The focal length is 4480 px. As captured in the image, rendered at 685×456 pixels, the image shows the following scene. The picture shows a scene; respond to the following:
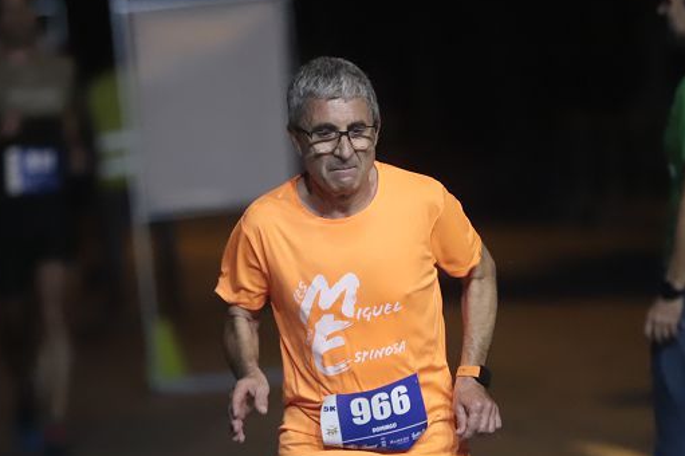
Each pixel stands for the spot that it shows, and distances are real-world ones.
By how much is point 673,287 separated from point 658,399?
24.6 inches

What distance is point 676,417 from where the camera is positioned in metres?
14.5

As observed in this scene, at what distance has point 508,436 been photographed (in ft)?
75.1

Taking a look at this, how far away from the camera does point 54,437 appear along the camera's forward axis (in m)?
21.5

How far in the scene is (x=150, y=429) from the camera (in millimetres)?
24894

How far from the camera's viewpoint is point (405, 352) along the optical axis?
1093cm

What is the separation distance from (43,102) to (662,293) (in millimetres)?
8012

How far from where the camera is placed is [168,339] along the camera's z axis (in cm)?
2837

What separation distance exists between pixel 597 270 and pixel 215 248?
1170 centimetres

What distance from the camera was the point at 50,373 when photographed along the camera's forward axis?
2157cm

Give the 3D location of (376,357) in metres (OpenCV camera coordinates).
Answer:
(0.08, 0.31, 10.86)

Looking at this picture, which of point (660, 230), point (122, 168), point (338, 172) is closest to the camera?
point (338, 172)

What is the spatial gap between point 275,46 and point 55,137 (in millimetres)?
5470

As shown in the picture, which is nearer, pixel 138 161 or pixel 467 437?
pixel 467 437

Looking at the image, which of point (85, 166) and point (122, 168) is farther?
point (122, 168)

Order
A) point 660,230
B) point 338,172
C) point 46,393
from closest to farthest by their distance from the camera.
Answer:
point 338,172 < point 46,393 < point 660,230

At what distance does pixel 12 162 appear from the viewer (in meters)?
21.8

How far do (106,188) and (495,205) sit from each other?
21.4 m

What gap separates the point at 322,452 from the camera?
1092 centimetres

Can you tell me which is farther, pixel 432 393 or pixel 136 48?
pixel 136 48

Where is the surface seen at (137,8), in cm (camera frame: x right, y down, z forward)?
(-125, -133, 2729)

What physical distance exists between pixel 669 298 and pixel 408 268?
3.46 m

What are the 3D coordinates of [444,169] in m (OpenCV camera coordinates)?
(1.80, -1.03, 79.21)
